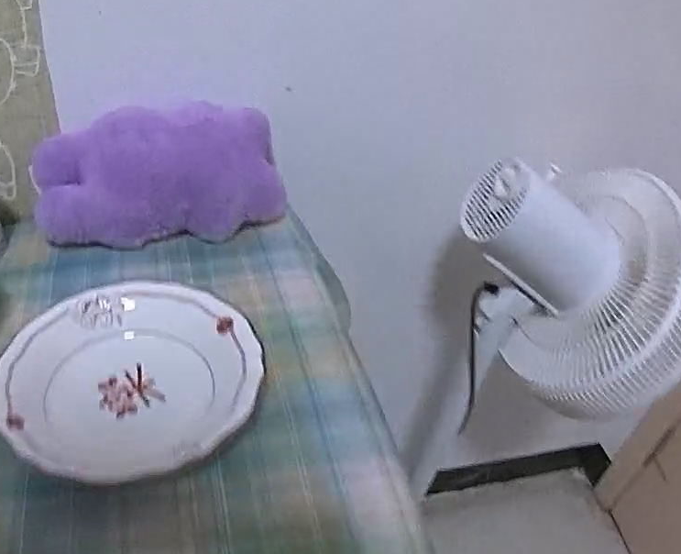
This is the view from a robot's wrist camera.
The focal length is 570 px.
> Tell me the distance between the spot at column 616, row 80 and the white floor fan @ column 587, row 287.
Roughly 314 millimeters.
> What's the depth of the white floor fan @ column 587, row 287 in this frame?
Close to 537 millimeters.
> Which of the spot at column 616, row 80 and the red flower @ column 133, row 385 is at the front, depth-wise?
The red flower @ column 133, row 385 is closer.
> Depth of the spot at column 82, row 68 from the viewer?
About 473 millimeters from the camera.
